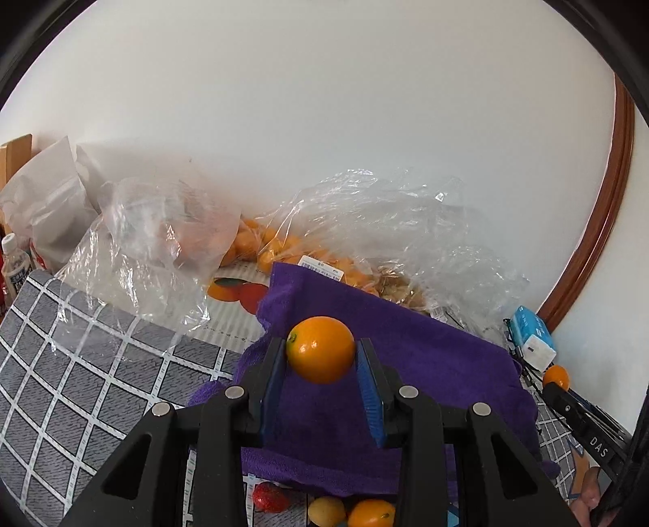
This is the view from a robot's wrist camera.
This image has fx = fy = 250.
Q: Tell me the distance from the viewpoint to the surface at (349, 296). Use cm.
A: 28.0 centimeters.
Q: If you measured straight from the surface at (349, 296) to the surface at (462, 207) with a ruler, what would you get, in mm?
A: 262 millimeters.
